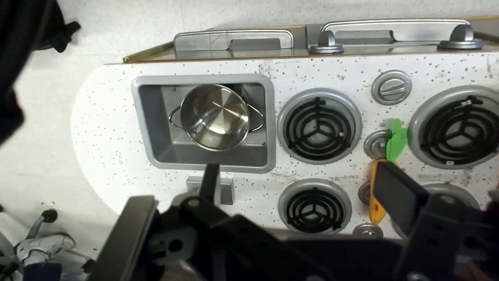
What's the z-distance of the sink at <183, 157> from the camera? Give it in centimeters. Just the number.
57.0
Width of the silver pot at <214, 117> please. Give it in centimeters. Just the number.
13.0
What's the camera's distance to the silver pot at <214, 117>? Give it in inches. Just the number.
20.6
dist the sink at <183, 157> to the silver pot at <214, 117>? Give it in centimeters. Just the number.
11.3
